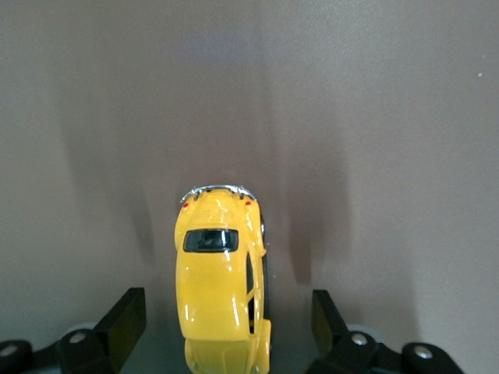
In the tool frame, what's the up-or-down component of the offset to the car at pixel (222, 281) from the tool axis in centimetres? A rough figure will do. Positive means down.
-2
